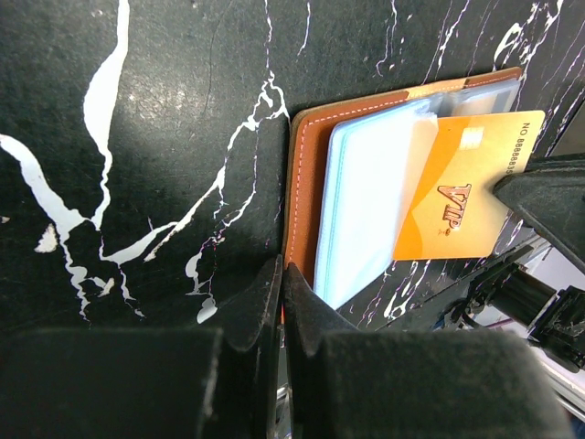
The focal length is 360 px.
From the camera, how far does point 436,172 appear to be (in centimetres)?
16.5

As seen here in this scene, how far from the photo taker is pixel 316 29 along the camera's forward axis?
0.104 meters

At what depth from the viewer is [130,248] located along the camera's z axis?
0.102 metres

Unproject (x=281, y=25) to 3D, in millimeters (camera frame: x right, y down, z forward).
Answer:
(-1, -53, 97)

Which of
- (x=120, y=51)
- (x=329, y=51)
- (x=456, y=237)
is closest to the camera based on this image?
(x=120, y=51)

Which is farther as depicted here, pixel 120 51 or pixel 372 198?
pixel 372 198

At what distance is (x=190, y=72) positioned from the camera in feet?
0.288

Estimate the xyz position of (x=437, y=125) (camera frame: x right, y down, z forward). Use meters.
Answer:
(0.065, -0.041, 0.152)

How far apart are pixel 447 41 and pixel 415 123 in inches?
1.49

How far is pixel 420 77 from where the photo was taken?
0.148 meters

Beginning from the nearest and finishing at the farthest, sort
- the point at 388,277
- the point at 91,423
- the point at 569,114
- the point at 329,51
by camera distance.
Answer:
1. the point at 91,423
2. the point at 329,51
3. the point at 388,277
4. the point at 569,114

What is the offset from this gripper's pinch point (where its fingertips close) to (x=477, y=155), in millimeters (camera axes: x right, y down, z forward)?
(86, -48, 8)

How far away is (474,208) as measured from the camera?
6.83 inches

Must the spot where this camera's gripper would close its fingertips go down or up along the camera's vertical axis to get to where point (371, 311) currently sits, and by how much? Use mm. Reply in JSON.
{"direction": "down", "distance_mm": 44}

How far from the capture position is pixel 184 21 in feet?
0.265

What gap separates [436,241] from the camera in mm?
188

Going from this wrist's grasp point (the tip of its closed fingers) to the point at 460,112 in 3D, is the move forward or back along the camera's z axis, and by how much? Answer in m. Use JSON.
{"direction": "forward", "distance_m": 0.020}

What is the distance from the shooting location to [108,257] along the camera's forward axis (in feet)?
0.326

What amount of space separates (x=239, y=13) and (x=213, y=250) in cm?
7.2

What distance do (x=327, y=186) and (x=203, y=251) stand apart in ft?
0.160

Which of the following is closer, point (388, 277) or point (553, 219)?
point (553, 219)

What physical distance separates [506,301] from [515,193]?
1.213 ft

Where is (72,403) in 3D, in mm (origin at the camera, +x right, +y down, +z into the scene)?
(-18, 15, 30)

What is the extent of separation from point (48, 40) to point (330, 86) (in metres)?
0.080

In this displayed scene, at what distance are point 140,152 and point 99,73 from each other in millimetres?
20

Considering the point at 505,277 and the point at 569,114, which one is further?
the point at 505,277

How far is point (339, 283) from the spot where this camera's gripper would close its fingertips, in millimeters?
36
